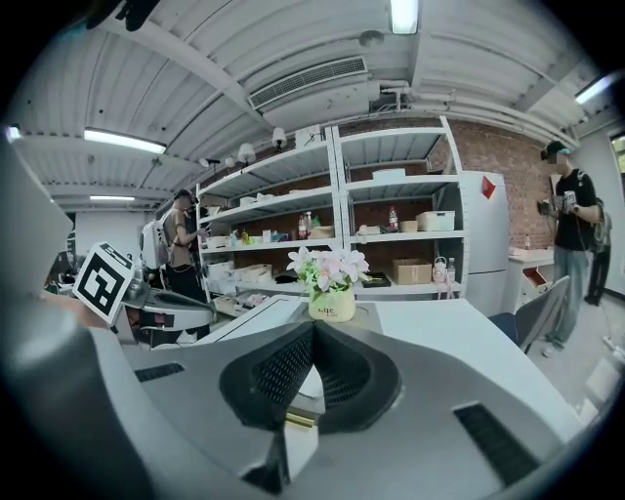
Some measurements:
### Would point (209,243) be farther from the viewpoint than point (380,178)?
Yep

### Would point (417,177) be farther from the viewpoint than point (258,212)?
Nope

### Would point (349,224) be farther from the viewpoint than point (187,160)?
Nope

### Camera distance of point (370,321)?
325 mm from the camera.

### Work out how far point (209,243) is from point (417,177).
~2273 mm

